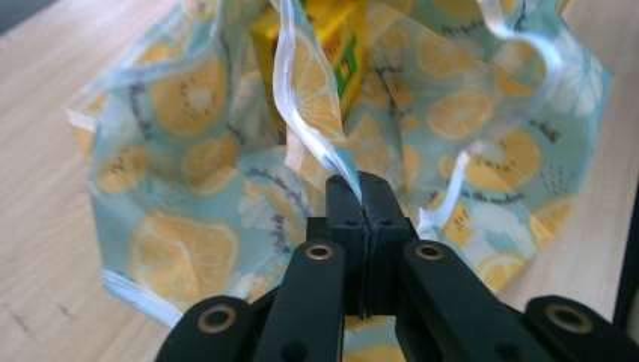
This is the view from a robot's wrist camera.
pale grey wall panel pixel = Pale grey wall panel not visible
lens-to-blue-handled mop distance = No blue-handled mop visible
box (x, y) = (342,38)
